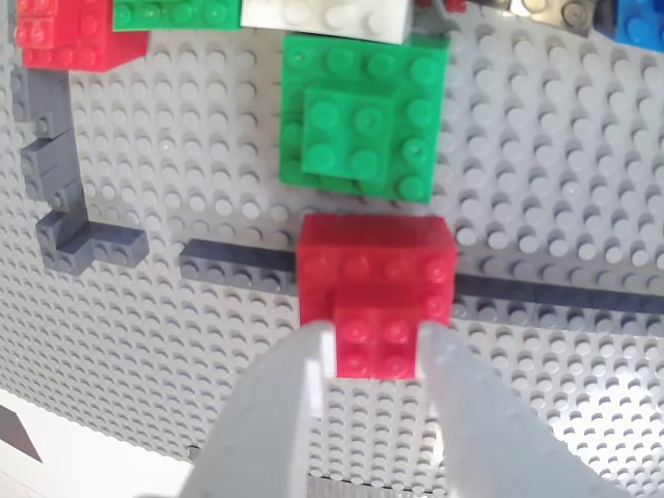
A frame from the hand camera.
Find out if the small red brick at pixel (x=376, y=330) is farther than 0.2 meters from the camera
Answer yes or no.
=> No.
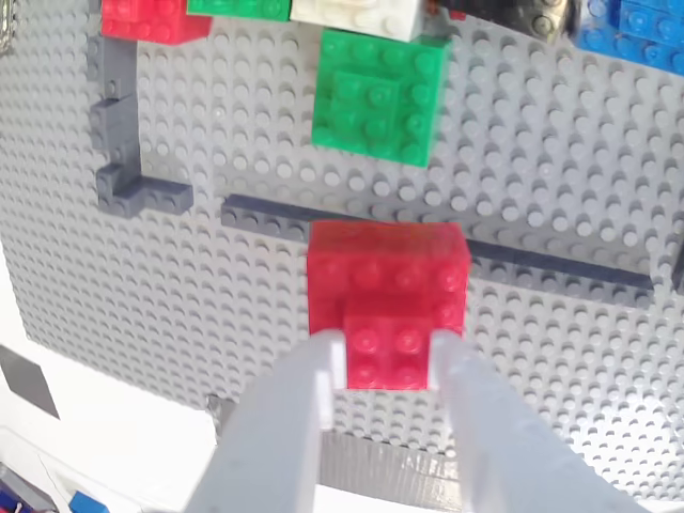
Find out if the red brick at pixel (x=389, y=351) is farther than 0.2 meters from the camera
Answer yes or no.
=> No.
